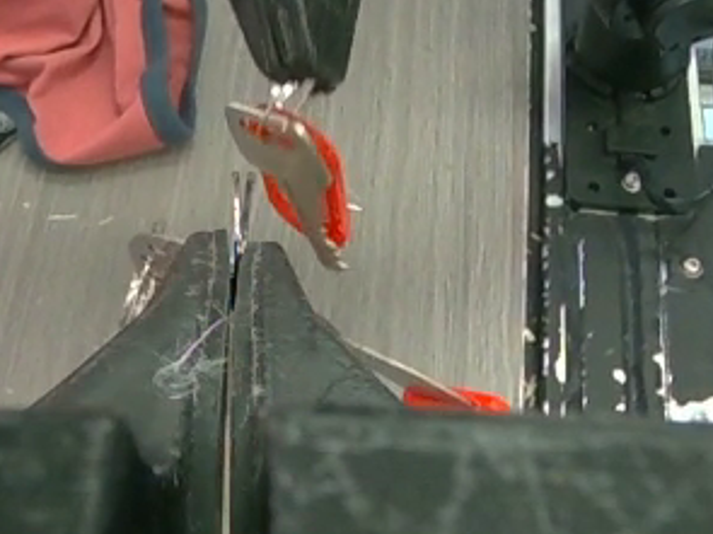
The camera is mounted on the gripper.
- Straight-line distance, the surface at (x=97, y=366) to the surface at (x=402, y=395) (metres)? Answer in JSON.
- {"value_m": 0.41}
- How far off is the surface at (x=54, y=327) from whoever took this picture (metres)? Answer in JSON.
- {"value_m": 0.52}
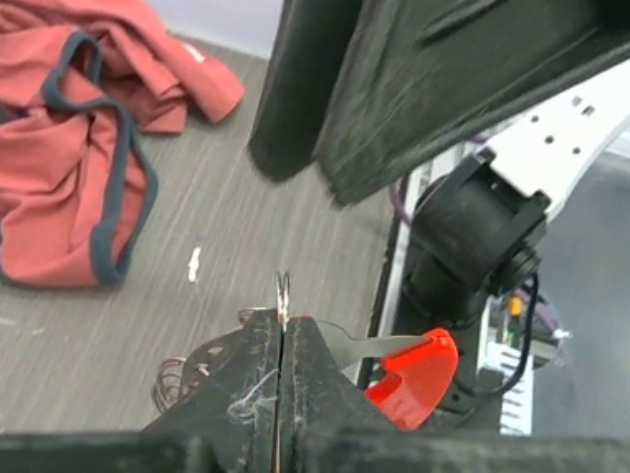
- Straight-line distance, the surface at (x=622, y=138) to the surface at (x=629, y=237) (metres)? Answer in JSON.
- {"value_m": 0.13}
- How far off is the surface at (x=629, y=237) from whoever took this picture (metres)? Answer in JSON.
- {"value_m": 0.64}
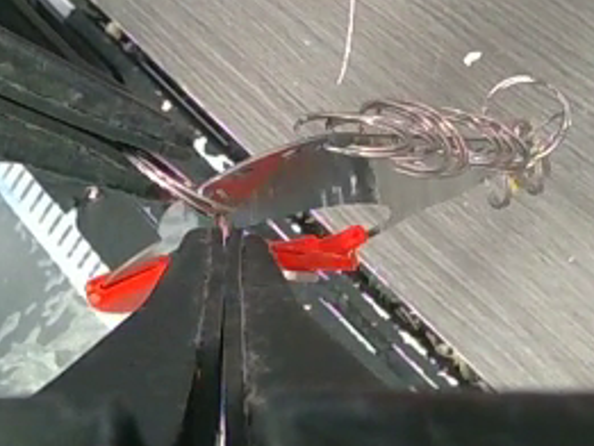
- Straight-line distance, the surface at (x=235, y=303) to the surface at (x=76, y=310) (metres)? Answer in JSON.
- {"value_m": 0.46}
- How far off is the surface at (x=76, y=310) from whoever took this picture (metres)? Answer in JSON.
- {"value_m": 0.55}
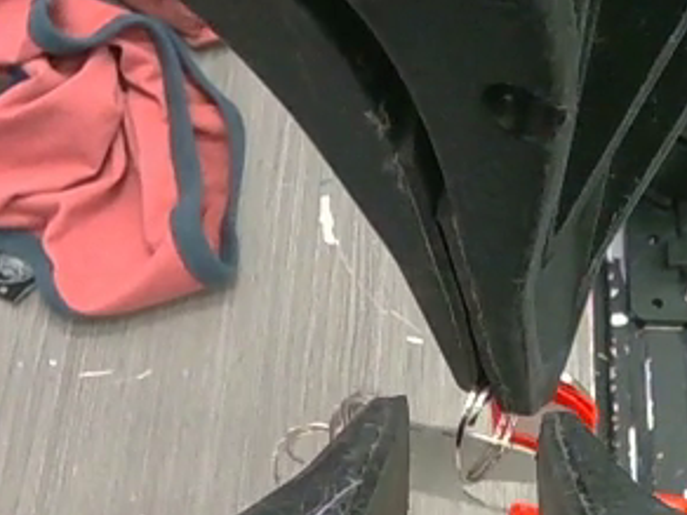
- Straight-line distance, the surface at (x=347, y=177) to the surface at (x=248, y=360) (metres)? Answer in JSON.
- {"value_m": 0.39}
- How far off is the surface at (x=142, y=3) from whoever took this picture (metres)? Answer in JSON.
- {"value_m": 0.60}
